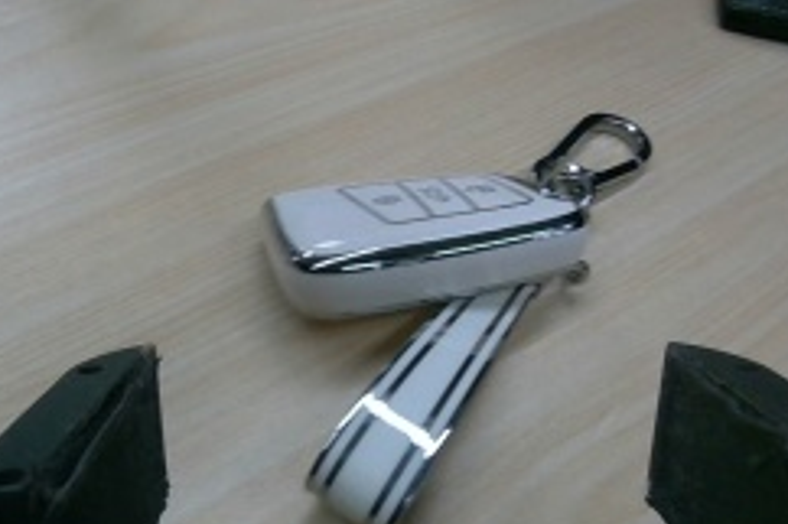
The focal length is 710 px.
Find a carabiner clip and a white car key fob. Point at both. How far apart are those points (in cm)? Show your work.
Carabiner clip: at (555, 170), depth ≈ 19.1 cm
White car key fob: at (392, 245), depth ≈ 14.0 cm
Difference in the image plane ≈ 5.4 cm
Depth difference = 19.1 - 14.0 = 5.1 cm
Straight-line distance = sqrt(difference in the image plane^2 + depth difference^2) = sqrt(5.4^2 + 5.1^2) = 7.4 cm
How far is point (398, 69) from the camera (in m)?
0.213
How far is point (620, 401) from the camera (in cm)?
15.5
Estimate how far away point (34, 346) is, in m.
0.147
